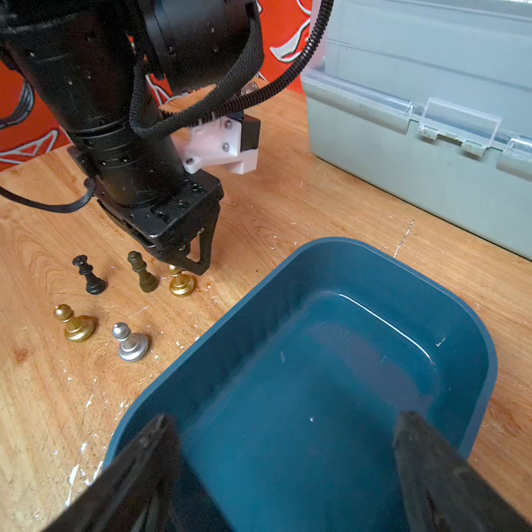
Q1. Which direction and how far sideways to align the fingertips with the silver pawn seen at [133, 340] in millimeters? Return JSON. Count right as positive.
A1. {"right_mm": -140}

Q2. Give the lateral move that would center the gripper on the dark pawn seen at [95, 285]. I need it in millimeters. Return JSON. Use signs: + is right.
A2. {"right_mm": -204}

Q3. How far ahead of the fingertips, along the approach axis, is the silver pawn seen at [133, 340] in millimeters? Return JSON.
A3. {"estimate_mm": 147}

